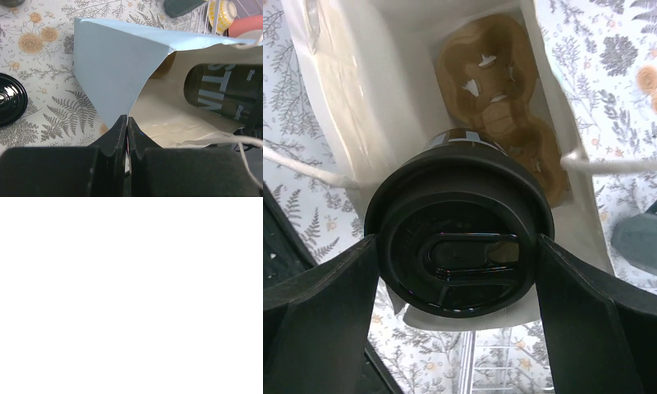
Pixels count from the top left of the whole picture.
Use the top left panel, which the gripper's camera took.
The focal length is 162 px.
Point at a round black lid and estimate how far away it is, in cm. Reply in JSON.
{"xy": [10, 100], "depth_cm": 26.9}
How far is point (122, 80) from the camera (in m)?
0.156
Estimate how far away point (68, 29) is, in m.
0.345
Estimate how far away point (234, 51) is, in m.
0.205
